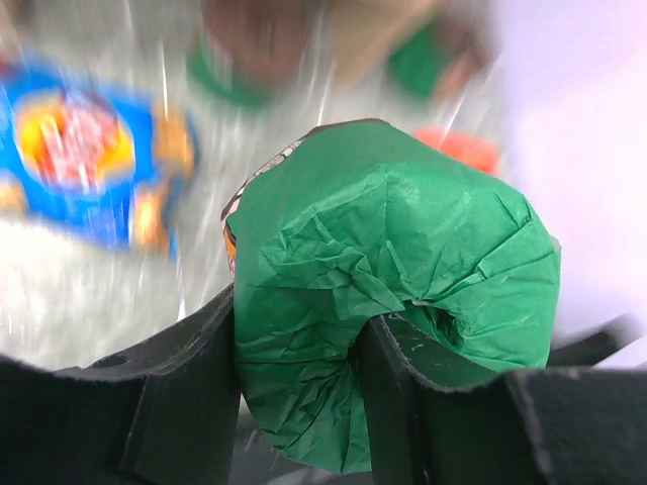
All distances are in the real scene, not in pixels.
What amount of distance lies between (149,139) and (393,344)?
0.386 meters

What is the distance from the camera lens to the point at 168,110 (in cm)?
41.8

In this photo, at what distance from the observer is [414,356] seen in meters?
0.081

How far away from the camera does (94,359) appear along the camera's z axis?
40.2cm

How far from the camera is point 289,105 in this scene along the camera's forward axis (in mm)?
529

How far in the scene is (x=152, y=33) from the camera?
457mm

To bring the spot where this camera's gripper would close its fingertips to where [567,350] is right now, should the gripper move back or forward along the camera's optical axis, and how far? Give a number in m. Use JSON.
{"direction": "forward", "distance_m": 0.164}

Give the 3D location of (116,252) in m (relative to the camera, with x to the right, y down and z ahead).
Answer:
(-0.219, 0.008, 0.420)

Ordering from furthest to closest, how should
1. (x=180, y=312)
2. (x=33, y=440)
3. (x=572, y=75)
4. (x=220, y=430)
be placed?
(x=572, y=75) > (x=180, y=312) > (x=220, y=430) > (x=33, y=440)

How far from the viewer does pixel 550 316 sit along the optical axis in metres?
0.127

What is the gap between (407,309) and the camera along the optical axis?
0.420 feet

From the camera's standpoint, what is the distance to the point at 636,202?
59.8 cm

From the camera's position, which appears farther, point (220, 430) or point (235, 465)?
point (235, 465)

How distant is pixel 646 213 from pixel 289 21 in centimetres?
58.2

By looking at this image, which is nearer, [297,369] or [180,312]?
[297,369]

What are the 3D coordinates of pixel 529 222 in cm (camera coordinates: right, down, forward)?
(6.0, -0.6, 11.5)

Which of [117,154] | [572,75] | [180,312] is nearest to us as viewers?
[117,154]

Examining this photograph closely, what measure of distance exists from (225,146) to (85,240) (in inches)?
7.47

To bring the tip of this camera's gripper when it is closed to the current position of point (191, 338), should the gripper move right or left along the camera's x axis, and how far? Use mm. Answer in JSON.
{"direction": "left", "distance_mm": 24}

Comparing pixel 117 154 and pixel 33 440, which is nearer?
pixel 33 440

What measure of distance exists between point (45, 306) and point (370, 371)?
40.1 centimetres

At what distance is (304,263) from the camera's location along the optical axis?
0.339 feet

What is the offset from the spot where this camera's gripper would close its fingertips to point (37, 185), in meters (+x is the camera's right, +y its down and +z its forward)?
(-0.240, -0.069, 0.189)

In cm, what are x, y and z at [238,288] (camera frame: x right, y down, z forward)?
(-2.4, 1.2, 11.2)

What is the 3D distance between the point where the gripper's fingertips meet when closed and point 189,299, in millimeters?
335

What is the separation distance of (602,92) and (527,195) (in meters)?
0.199

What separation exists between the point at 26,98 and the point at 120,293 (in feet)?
0.663
